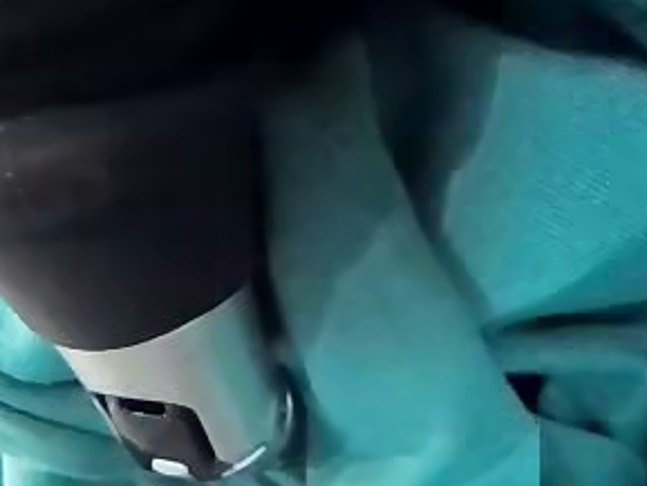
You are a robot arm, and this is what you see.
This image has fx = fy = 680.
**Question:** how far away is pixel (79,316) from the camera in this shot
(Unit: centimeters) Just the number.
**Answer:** 6.2

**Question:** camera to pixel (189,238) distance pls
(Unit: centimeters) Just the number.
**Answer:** 6.1

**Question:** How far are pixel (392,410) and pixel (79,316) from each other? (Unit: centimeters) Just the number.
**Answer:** 3.5

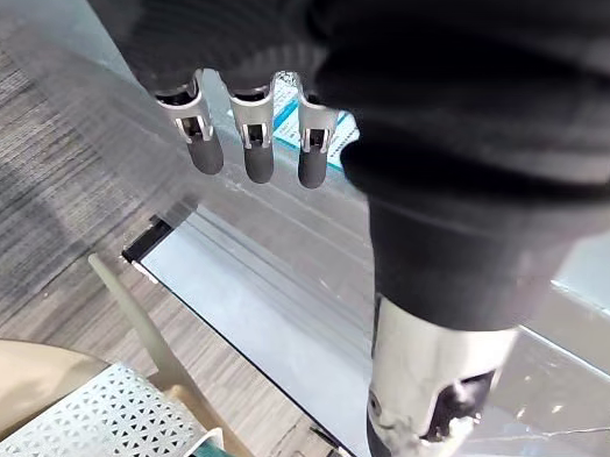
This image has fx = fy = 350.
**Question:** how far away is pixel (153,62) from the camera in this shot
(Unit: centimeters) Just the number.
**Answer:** 7.5

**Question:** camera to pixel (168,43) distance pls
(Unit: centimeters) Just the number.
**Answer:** 7.0

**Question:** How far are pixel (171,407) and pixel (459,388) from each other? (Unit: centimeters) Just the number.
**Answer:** 36.8

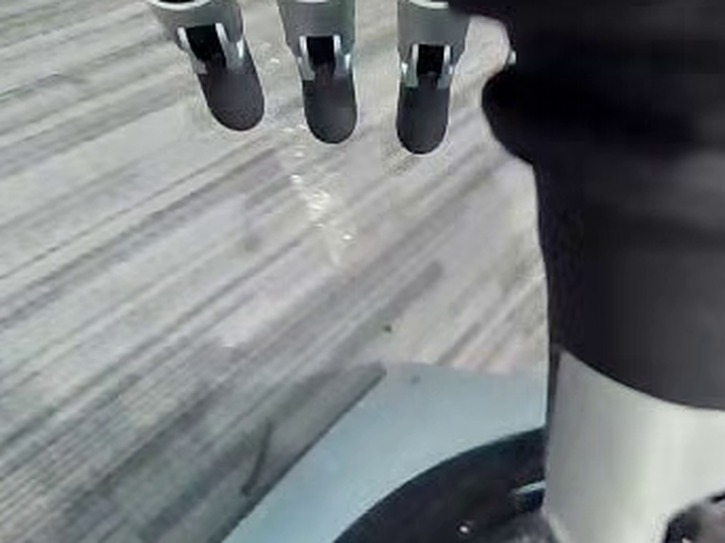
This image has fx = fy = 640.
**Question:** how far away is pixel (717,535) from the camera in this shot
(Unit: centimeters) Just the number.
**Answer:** 8.4

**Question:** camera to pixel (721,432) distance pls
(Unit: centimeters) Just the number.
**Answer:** 7.0

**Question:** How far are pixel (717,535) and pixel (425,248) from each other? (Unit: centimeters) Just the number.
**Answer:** 78.3

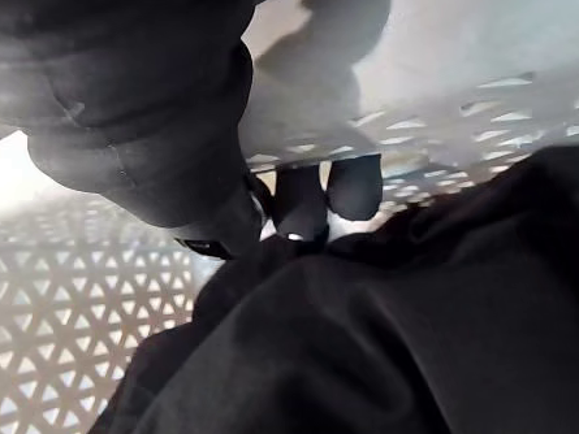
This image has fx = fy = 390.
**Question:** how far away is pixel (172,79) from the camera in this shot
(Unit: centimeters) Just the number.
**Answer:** 5.2

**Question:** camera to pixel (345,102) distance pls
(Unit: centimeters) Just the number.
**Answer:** 8.0

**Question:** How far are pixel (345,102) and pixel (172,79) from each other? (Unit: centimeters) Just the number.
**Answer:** 3.9

